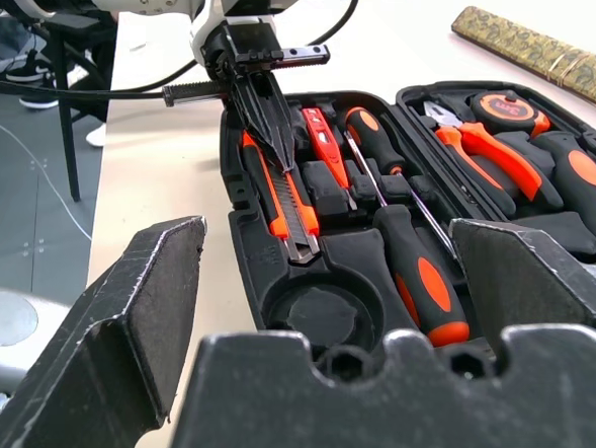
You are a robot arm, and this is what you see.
Q1. Which is the more faraway one, the spot at pixel (117,439) or the spot at pixel (246,131)?
A1. the spot at pixel (246,131)

Q2. Which is the more faraway one, the spot at pixel (570,317) or the spot at pixel (351,438)?
A2. the spot at pixel (570,317)

Q3. Which is the more faraway one, the spot at pixel (520,52) or the spot at pixel (503,212)?
A3. the spot at pixel (520,52)

Q4. How far is the spot at pixel (223,309) from me, looking through this camera? Round it. Say it as you would aloud.
A4. twenty-two centimetres

Q5. Give me the direct distance from the spot at pixel (570,317) to the spot at pixel (223,309). Round it. Say it as you would aloud.
A5. eighteen centimetres

